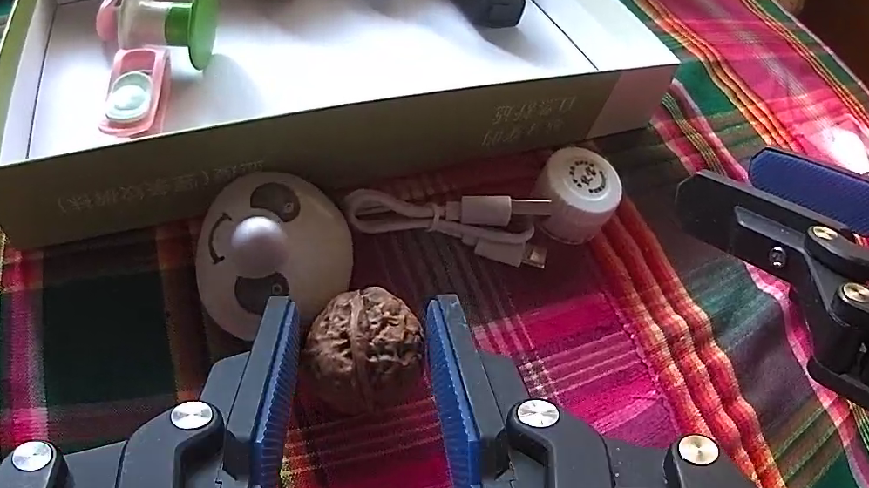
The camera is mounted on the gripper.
In a depth map from this camera where larger values mean farther, would the loose brown walnut have a smaller value than the green-and-white spool?
Yes.

Between the small white round cap @ column 580, row 187 and the loose brown walnut, which has the smaller pixel column number, counting from the image's left edge: the loose brown walnut or the small white round cap @ column 580, row 187?
The loose brown walnut.

If the small white round cap @ column 580, row 187 were pushed straight away from the green-and-white spool, which way would it move from the camera's view, right or left?
Right.

If someone said the green-and-white spool is to the right of the loose brown walnut in this photo, would they be right?
No.

